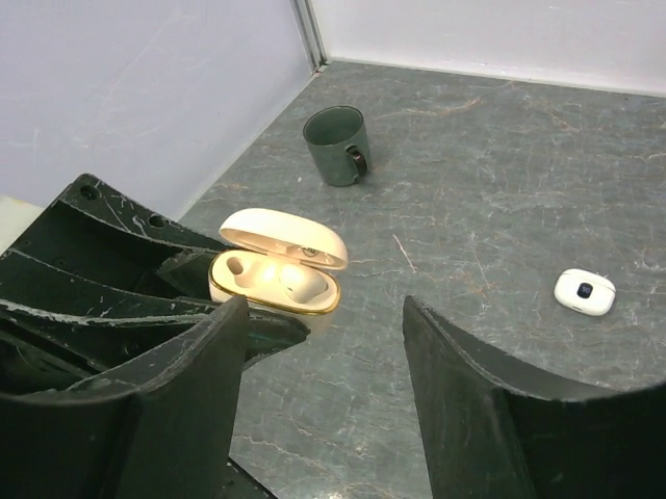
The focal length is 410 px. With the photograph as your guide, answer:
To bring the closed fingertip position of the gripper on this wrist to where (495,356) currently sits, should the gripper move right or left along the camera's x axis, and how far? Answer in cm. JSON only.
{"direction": "right", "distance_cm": 3.9}

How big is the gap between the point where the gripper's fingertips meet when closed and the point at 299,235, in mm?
29

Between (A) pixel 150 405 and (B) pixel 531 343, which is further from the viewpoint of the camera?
(B) pixel 531 343

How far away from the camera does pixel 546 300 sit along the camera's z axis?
0.444 meters

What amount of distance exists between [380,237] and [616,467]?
51.1 centimetres

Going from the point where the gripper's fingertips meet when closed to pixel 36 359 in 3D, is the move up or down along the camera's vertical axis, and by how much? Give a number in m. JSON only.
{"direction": "down", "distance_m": 0.026}

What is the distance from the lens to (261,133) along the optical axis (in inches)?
30.33

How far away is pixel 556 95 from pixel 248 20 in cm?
55.2

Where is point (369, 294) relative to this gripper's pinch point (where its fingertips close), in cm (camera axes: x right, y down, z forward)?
(5.0, 3.4, 35.6)

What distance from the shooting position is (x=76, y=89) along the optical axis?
0.561 metres

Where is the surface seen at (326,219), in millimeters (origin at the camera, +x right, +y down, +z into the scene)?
(-7, -45, 598)

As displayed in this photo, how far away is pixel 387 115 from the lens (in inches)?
27.83

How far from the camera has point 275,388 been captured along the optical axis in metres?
0.464

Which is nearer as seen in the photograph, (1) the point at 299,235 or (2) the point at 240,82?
(1) the point at 299,235

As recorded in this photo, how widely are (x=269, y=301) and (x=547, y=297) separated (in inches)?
15.43

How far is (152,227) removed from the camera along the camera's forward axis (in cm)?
19.0

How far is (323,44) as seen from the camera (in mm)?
889

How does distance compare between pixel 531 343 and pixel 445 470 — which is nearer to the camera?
pixel 445 470

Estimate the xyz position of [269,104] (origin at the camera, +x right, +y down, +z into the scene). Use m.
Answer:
(-0.132, -0.310, 0.861)

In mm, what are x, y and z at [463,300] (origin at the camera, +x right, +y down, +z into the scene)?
(153, 58, 469)

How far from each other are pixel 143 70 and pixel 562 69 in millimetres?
668

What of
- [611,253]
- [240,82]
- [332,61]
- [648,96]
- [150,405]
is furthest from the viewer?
[332,61]

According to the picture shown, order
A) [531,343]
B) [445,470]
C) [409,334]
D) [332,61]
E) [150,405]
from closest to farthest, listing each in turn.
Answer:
1. [150,405]
2. [445,470]
3. [409,334]
4. [531,343]
5. [332,61]

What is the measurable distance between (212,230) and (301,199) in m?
0.149

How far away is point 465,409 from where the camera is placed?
8.4cm

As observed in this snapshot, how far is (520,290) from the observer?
1.505 feet

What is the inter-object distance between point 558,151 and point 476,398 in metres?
0.590
